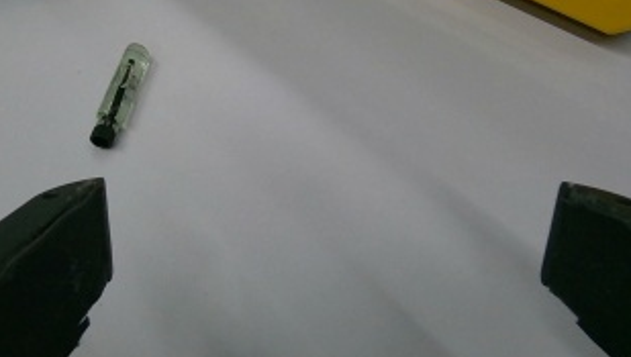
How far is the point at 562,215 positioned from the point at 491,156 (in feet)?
0.272

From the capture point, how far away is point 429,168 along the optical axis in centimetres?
16.2

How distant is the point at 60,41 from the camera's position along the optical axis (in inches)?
7.82

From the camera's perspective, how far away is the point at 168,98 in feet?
0.586

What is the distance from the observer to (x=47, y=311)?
0.064 m

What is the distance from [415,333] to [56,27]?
0.210m

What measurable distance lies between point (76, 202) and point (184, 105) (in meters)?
0.111

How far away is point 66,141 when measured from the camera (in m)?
0.164

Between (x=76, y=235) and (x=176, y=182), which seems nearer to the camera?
(x=76, y=235)

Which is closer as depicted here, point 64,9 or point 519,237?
point 519,237

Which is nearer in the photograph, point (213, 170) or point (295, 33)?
point (213, 170)

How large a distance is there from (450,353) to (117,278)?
0.099 m

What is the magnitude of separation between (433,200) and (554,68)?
0.305ft

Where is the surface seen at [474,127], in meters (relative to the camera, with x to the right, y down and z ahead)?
(0.061, -0.020, 0.175)

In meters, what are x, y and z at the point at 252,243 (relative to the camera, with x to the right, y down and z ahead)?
(-0.020, 0.021, 0.142)

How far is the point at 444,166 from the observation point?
0.163 metres

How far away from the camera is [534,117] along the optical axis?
178mm

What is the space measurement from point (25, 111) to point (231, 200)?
0.327 feet

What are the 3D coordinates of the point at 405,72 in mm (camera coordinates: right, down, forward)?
(38, -46, 191)

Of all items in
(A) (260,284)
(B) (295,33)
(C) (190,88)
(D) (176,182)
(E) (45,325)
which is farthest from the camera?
(B) (295,33)

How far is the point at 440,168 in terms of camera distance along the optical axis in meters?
0.162

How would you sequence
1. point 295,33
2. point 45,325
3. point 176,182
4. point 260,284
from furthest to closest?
point 295,33
point 176,182
point 260,284
point 45,325

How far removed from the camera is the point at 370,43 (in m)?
0.202
